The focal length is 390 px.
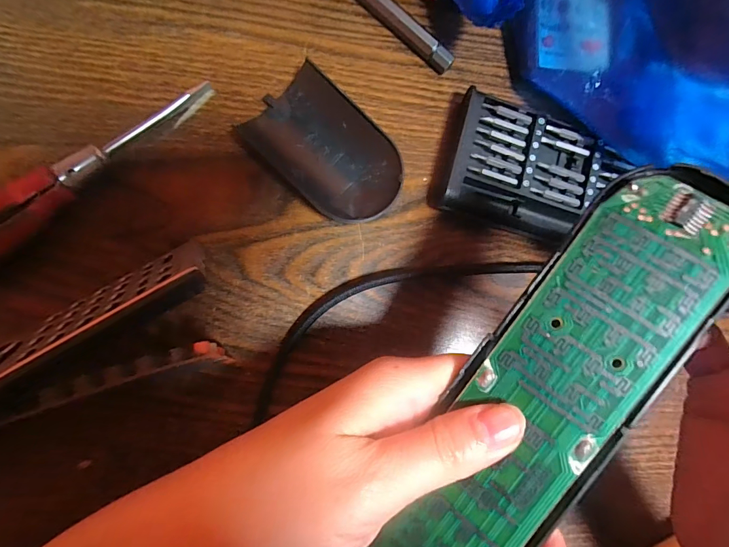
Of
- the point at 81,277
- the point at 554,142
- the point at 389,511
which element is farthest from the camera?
the point at 554,142

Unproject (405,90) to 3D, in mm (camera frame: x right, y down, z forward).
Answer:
(22, -97, 208)

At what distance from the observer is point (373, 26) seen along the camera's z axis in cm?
20.7

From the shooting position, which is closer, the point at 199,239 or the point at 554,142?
the point at 199,239

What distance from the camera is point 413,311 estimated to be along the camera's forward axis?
19.8 cm

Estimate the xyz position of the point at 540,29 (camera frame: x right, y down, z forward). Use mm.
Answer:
(92, -127, 204)

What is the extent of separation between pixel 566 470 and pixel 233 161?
0.18m

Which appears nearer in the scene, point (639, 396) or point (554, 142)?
point (639, 396)

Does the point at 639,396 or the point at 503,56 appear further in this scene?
the point at 503,56

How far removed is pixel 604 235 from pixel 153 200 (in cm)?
18.3

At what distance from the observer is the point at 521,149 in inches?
7.91

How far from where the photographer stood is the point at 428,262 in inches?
7.95

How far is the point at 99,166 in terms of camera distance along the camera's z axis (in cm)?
17.1

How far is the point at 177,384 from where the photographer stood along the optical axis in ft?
0.58

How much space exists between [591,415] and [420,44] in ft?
0.61

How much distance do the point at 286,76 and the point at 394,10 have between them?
0.07m

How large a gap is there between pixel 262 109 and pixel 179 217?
0.07 metres

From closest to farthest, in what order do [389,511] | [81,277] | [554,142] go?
[389,511] < [81,277] < [554,142]

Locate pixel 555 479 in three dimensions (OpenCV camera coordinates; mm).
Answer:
(59, 63, 120)

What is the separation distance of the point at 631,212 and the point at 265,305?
5.94 inches

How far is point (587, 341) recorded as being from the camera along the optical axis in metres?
0.12

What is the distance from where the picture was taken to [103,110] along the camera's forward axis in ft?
0.60

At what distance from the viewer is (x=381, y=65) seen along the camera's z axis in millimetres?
206
